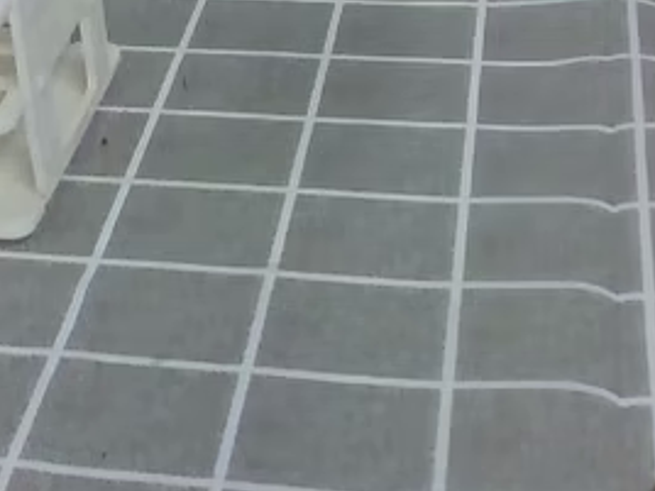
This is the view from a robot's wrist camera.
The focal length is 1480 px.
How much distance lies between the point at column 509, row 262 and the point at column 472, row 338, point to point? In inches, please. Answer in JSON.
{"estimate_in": 1.2}

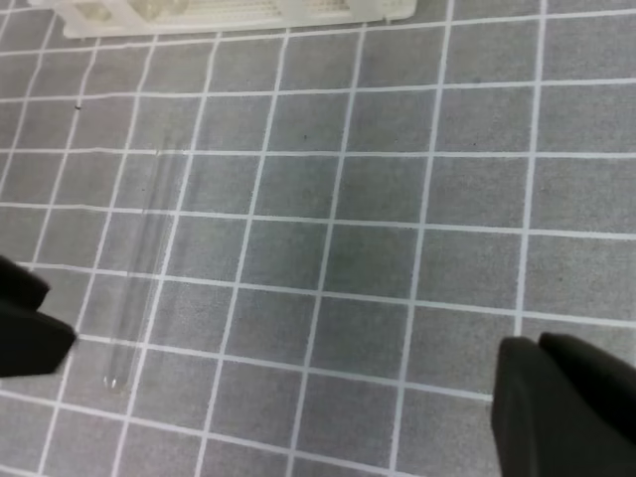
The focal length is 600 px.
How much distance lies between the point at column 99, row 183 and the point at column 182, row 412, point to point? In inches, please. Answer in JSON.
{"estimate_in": 6.0}

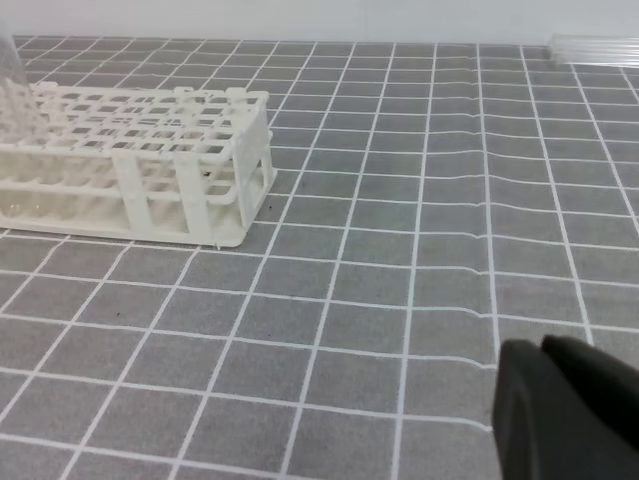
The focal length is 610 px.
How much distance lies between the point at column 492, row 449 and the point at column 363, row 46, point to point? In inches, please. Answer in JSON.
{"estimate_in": 21.2}

